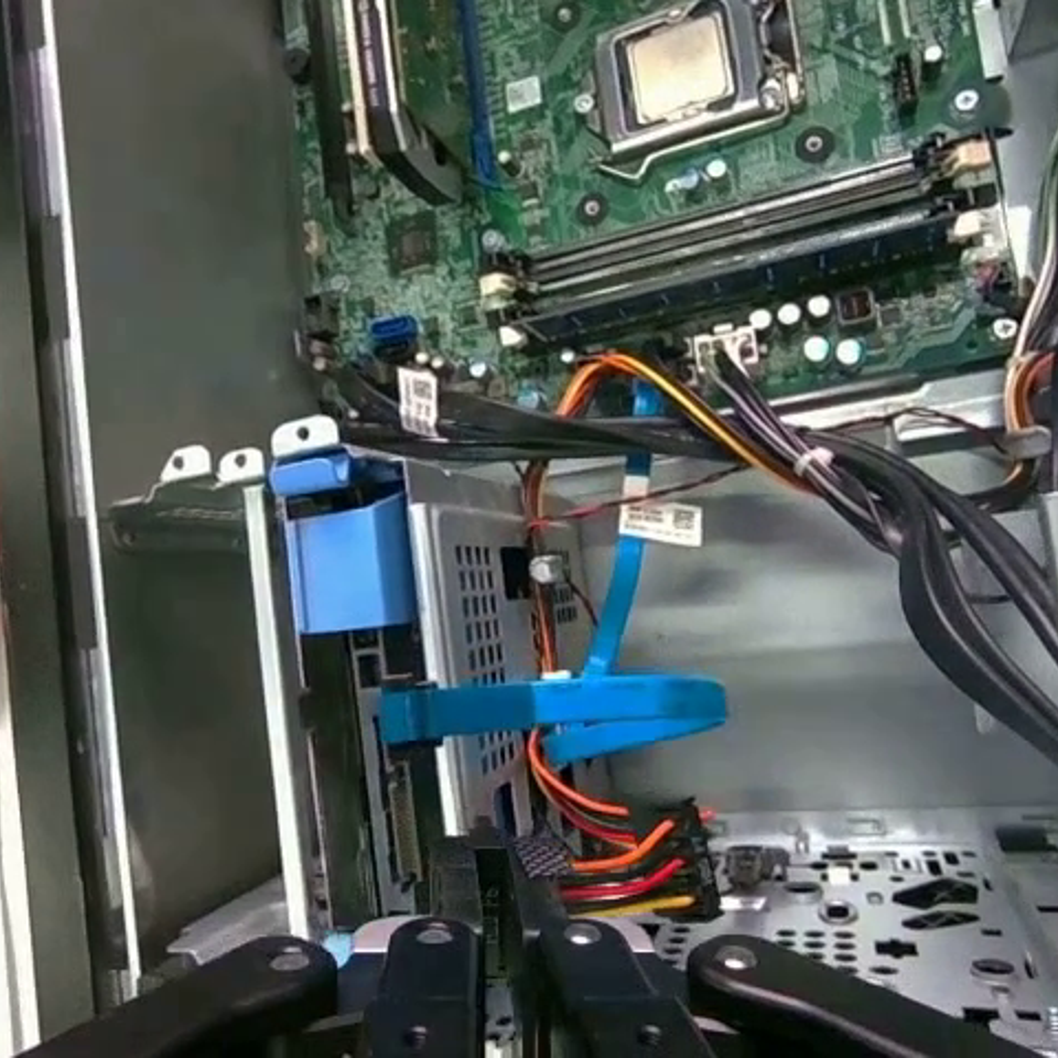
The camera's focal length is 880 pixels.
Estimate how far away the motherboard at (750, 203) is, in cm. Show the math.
Actual span ≈ 25.1 cm
Opposite edges: (305, 203), (997, 203)
Span in the image = 997 − 305 = 692 px
Depth = focal length × actual span / span in the image = 880 × 25.1 / 692 = 31.9 cm
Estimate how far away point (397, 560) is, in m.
0.20
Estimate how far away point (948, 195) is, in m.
0.26
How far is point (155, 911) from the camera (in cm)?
22.2
